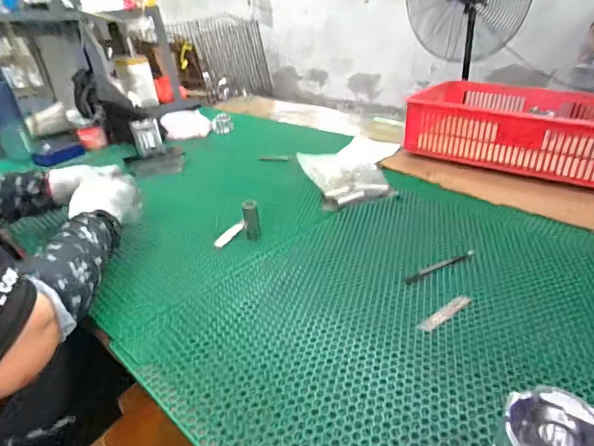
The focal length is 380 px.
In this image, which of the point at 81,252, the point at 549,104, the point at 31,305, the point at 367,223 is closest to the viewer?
the point at 31,305

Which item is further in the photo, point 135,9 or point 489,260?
point 135,9

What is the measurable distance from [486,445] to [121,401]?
0.61 m

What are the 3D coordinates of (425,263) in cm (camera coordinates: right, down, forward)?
(22.3, 7.1, 63.2)

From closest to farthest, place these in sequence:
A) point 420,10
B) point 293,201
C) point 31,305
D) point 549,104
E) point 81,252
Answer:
1. point 31,305
2. point 81,252
3. point 293,201
4. point 549,104
5. point 420,10

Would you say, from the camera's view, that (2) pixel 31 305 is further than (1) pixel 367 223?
No

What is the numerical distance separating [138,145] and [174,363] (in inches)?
33.76

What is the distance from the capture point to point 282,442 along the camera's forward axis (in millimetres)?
407

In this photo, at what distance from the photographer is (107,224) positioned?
65.7cm

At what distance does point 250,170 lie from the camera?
3.557 feet

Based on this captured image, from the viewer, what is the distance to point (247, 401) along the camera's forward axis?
1.488ft

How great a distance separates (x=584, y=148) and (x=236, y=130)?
41.31 inches

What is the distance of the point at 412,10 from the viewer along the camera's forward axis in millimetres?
2049

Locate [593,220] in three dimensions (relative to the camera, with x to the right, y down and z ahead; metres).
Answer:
(0.577, -0.005, 0.677)

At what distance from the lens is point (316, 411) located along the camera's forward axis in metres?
0.43

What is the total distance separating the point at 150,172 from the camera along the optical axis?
110.6 cm

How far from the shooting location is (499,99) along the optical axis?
1.11 metres

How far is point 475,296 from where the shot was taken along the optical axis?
0.56m

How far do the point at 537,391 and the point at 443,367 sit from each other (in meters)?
0.12

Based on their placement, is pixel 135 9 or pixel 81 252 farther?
pixel 135 9

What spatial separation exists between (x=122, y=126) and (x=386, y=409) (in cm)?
124.8

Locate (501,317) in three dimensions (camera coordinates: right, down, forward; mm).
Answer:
(292, 135, 509)

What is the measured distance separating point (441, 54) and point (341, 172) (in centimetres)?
140.7
